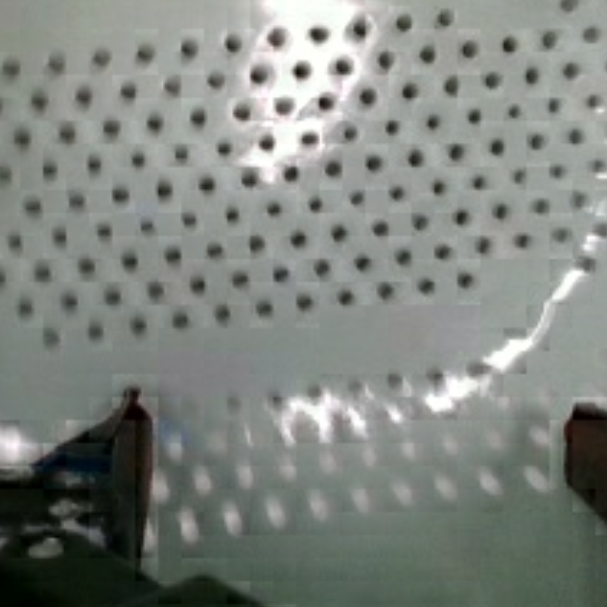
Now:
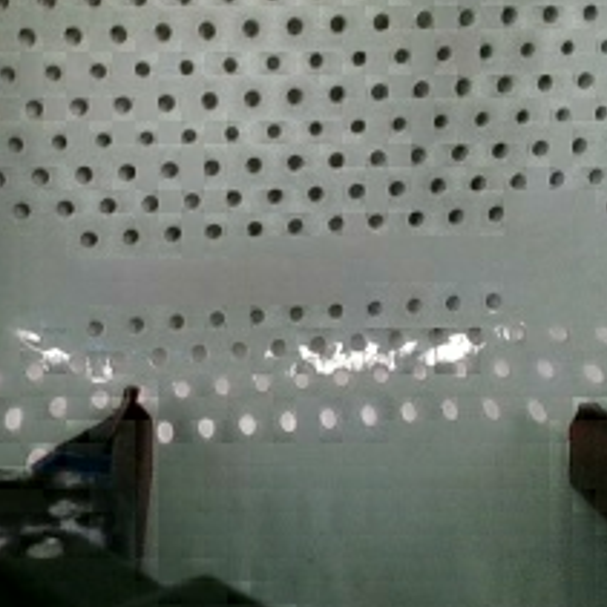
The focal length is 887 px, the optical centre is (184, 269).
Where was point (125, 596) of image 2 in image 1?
on the gripper
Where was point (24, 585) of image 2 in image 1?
on the gripper
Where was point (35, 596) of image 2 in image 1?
on the gripper
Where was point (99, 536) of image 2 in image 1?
on the gripper
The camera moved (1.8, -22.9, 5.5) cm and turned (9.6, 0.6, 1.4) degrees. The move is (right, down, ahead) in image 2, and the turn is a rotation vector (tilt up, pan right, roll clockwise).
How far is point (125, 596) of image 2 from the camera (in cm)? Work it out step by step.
Same point in image 1: it moves with the camera, so can't triangulate
Depth ≈ 9.2 cm
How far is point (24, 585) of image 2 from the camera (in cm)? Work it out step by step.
Same point in image 1: it moves with the camera, so can't triangulate
Depth ≈ 9.9 cm
